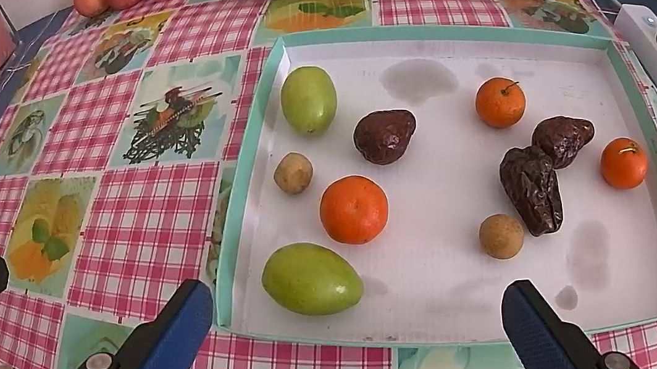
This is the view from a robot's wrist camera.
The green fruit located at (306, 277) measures 3.7 centimetres across.
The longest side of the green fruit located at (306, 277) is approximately 5.4 centimetres.
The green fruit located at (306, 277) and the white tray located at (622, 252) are 20.2 centimetres apart.
